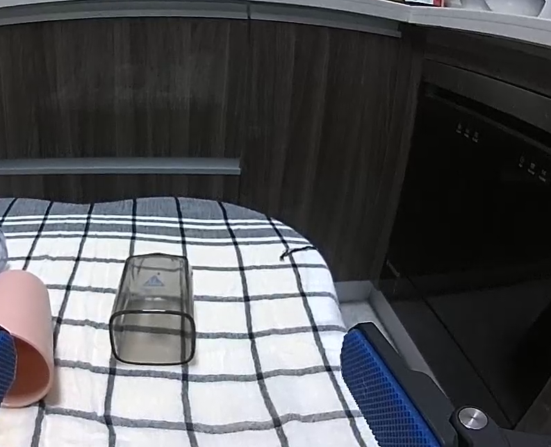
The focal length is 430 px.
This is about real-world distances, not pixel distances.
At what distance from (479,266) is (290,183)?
47.5 centimetres

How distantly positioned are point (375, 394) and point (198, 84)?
0.85 meters

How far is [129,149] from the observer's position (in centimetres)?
88.6

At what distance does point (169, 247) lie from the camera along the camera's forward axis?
19.58 inches

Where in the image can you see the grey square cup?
(152, 320)

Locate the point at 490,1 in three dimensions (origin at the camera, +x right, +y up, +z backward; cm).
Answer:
(49.5, 46.1, -75.5)

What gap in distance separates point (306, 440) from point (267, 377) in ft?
0.23

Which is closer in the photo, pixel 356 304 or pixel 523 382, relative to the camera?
pixel 523 382

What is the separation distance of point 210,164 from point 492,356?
2.349 feet

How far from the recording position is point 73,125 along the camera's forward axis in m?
0.83

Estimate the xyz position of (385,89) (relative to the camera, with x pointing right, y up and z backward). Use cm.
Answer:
(26.7, 30.4, -94.7)

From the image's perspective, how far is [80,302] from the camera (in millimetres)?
383

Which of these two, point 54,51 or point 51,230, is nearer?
point 51,230

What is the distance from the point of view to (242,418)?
0.29m

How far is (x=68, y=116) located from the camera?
0.82 m

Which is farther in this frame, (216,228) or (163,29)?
(163,29)

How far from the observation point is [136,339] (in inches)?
13.75

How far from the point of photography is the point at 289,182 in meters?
1.01
